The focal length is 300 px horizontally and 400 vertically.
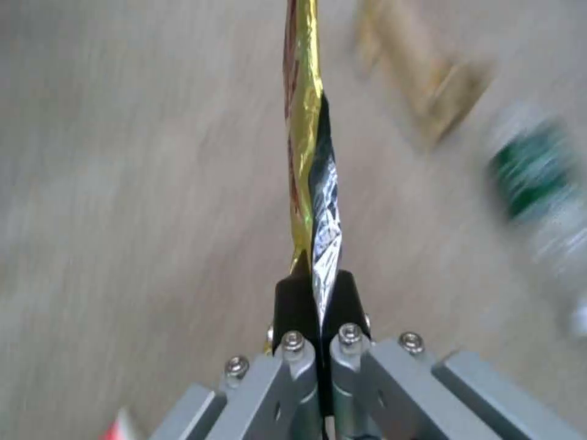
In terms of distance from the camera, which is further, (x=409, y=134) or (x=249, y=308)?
(x=409, y=134)

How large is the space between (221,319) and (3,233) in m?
0.19

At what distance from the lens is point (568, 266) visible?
283mm

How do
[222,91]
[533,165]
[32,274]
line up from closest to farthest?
[32,274] < [533,165] < [222,91]

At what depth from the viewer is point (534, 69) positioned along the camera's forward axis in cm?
46.3

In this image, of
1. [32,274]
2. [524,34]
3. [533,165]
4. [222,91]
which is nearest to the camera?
[32,274]

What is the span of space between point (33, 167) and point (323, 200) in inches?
11.92

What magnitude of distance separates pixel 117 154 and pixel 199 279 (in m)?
0.13

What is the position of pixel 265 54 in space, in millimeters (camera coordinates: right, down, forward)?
(-36, -155, 385)

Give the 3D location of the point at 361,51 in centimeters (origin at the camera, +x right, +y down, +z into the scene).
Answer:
(8.8, -16.2, 39.3)

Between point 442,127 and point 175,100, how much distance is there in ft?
0.96

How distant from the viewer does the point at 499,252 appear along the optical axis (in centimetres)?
31.2

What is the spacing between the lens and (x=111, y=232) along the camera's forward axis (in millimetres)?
259

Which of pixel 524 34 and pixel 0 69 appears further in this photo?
pixel 524 34

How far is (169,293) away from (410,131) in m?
0.29

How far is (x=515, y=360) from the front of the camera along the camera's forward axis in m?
0.27

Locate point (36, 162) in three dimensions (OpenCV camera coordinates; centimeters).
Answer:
(-23.8, -3.7, 27.6)

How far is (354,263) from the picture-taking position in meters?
0.28

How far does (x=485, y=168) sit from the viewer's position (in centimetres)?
35.9

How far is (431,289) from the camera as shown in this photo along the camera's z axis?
28.3 centimetres

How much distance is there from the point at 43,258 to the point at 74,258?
0.02 meters

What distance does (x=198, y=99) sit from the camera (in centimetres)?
33.9
